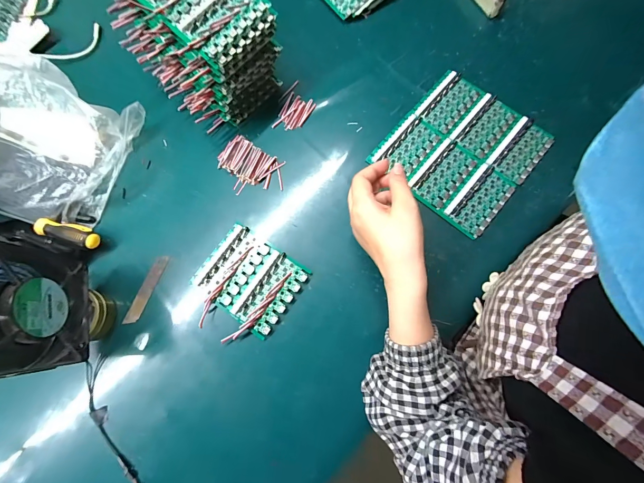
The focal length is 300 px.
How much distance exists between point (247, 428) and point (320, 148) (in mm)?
378

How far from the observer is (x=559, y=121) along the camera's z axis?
43.3 centimetres

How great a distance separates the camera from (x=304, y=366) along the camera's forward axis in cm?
36.6

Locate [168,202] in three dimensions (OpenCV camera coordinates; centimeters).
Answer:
(-22.3, -5.6, 42.8)

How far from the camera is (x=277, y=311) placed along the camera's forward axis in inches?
14.90

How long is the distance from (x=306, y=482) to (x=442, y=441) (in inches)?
6.27

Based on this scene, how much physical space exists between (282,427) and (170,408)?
140 mm

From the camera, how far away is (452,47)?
472 millimetres

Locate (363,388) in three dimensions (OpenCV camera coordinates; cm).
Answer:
(4.7, 16.8, 33.7)

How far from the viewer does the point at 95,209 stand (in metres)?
0.421

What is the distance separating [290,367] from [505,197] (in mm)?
366

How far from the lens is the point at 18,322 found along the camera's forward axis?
27.4 cm

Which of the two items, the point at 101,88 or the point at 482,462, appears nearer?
the point at 482,462

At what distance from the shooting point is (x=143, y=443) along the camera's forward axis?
34.5 cm

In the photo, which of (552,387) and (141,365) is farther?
(141,365)

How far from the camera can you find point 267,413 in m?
0.349

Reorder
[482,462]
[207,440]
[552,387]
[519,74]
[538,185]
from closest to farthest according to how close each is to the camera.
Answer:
[552,387] < [482,462] < [207,440] < [538,185] < [519,74]

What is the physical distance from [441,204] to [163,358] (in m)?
0.420

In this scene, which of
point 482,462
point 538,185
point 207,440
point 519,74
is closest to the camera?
point 482,462

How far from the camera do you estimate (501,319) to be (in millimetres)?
270

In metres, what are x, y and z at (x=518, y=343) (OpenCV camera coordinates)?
(0.159, 0.082, 0.239)

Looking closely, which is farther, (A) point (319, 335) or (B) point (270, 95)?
(B) point (270, 95)

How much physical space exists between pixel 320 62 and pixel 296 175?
0.197 m
